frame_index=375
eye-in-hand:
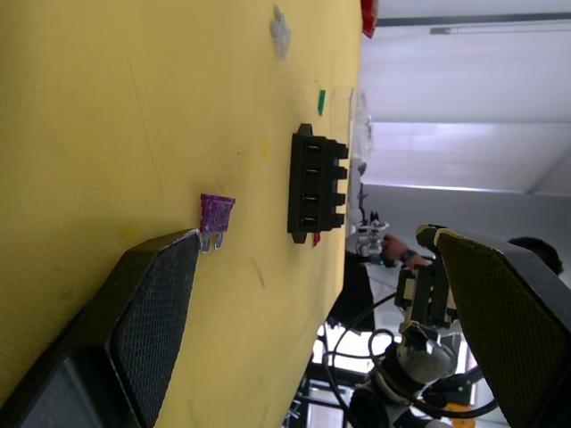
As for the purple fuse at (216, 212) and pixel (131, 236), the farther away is the purple fuse at (216, 212).
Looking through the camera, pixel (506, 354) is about 2.7 in away.
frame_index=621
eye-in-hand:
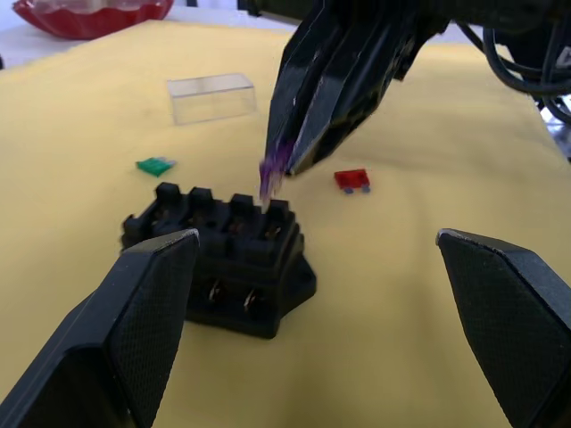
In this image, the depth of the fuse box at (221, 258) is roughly 5.3 in.
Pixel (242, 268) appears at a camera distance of 5.2 in.
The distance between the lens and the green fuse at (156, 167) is 9.2 in.
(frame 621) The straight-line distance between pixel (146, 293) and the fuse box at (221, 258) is 2.6 in.
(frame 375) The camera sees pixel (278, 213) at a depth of 8.8 in.
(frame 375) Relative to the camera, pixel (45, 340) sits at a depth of 2.6 in.
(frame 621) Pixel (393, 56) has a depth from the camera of 4.2 in.
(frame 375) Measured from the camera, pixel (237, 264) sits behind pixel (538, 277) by 3.6 in.
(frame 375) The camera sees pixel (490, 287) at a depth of 2.9 in.
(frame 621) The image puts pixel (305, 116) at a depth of 4.2 in.
